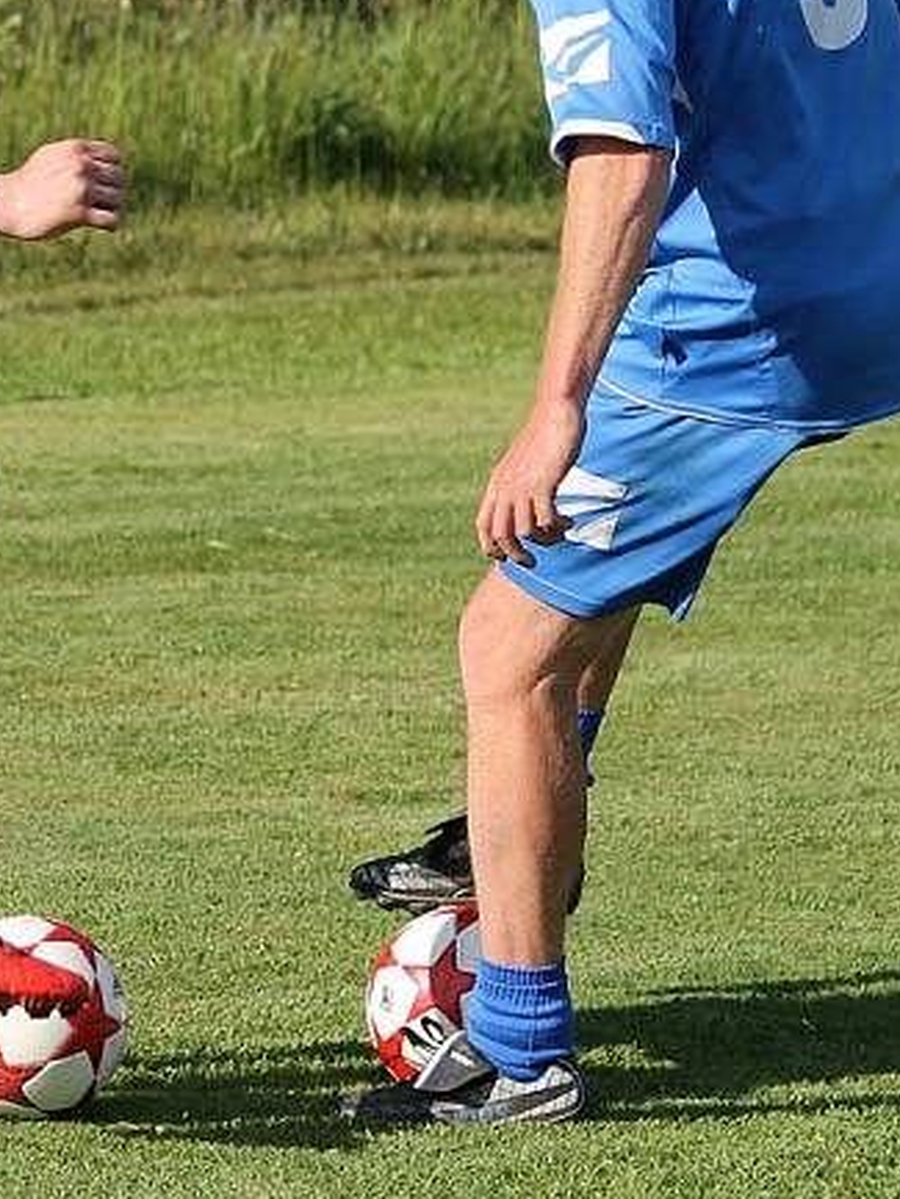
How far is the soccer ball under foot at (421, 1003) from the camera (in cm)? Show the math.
Opposite edges: (441, 906), (397, 1081)
Physical size ~ 23.5 cm
Size in the image = sqrt((441 - 397)**2 + (1081 - 906)**2) = 180 px
Focal length ~ 7730 px
Depth = focal length * physical size / size in the image = 7730 * 23.5 / 180 = 1009.2 cm
